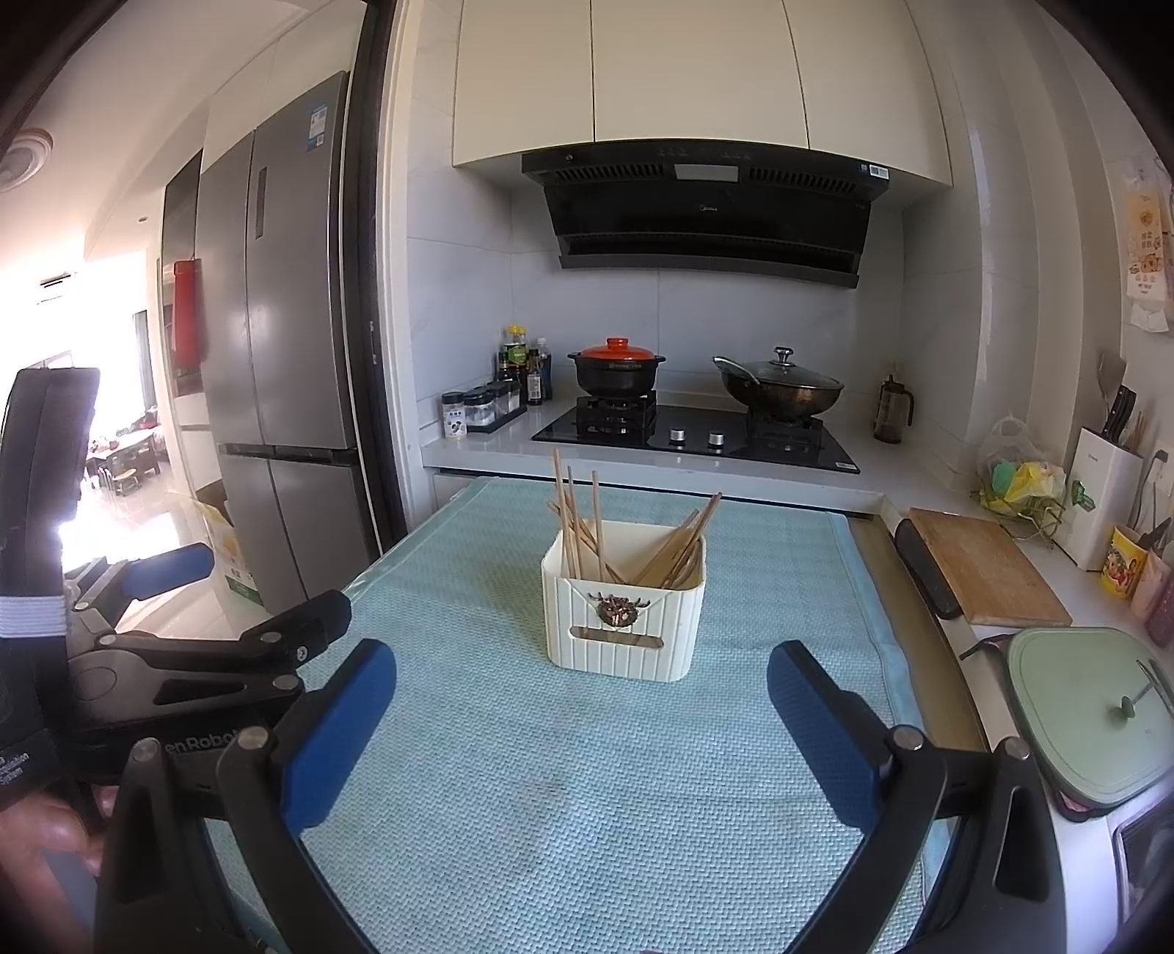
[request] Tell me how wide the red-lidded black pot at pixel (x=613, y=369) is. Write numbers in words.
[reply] Twenty centimetres.
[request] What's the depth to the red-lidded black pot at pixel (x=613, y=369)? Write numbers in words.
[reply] One hundred six centimetres.
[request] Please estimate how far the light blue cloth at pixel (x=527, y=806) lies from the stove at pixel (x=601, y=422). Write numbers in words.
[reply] Ninety-two centimetres.
